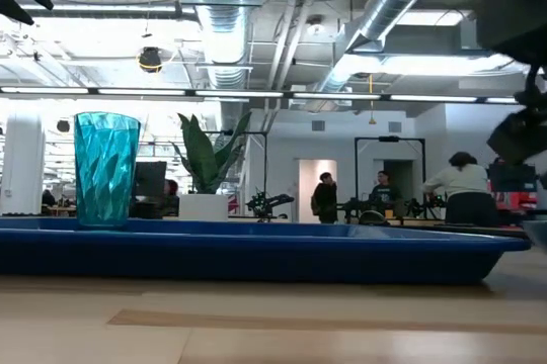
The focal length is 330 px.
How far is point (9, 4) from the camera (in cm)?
52.9
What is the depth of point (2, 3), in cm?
52.1
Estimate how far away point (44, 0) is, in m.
0.51
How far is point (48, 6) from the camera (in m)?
0.52
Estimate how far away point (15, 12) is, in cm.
53.4
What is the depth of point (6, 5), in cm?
52.5
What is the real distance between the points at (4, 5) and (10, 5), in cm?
1.0
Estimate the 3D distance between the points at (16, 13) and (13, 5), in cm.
1.4
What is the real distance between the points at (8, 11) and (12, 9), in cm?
0.9
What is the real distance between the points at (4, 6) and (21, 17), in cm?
2.5
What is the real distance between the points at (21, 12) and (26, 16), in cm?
0.8
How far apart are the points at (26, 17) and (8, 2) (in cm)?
3.0
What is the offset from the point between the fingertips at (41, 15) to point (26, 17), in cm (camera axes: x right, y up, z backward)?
-2.7, 0.0, -0.6
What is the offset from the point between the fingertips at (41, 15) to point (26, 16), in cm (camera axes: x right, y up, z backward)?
-2.7, 0.2, -0.7
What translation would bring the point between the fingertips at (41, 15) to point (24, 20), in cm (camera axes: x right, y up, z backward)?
-2.8, -0.7, -0.2
